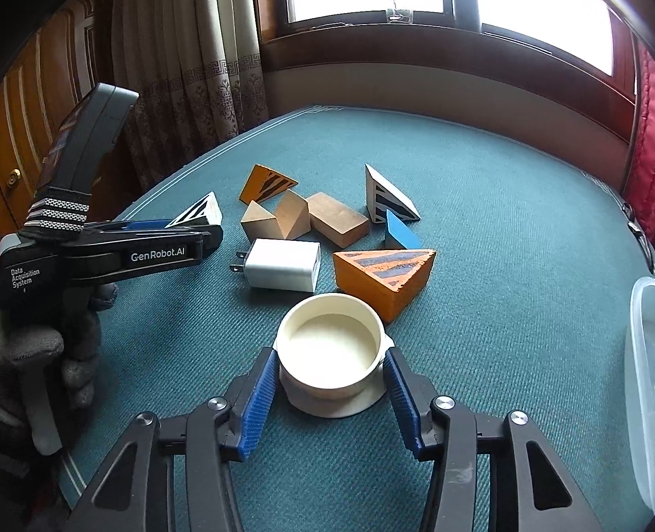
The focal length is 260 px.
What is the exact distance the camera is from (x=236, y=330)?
14.8 cm

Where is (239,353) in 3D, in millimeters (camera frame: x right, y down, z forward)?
(-51, 49, 137)

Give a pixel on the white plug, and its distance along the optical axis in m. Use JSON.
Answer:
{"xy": [285, 265], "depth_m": 0.153}

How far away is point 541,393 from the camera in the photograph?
0.10 metres

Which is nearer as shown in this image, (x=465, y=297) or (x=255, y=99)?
(x=465, y=297)

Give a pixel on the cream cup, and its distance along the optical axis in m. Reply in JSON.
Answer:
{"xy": [330, 352], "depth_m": 0.123}

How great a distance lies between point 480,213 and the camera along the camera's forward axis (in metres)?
0.21

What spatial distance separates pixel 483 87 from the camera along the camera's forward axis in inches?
15.91

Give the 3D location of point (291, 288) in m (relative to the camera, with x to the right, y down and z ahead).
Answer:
(-0.022, 0.013, 0.159)

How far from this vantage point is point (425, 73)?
45.7 centimetres

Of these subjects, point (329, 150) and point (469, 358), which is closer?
point (469, 358)

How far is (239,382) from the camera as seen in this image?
8.6 centimetres

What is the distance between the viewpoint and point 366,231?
19.6 centimetres

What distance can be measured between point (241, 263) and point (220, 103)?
2.369 feet

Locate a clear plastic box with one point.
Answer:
(648, 394)

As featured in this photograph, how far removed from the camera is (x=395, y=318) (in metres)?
0.14

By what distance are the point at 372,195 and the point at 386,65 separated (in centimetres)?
54.4

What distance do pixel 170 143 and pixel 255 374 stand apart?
106.3 cm

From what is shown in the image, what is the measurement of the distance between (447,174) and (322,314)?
23.6cm

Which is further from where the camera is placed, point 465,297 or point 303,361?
point 465,297
